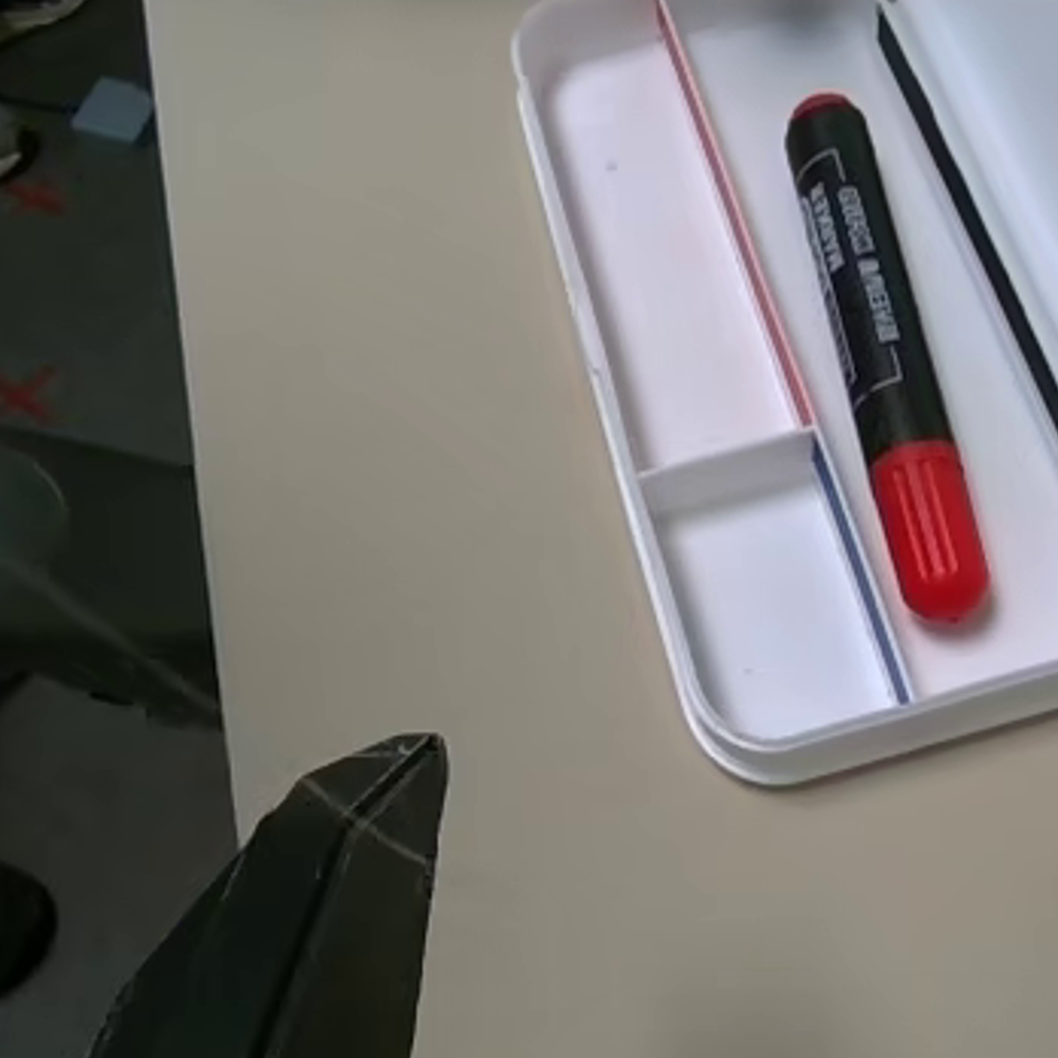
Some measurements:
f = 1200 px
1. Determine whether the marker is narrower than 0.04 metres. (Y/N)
Y
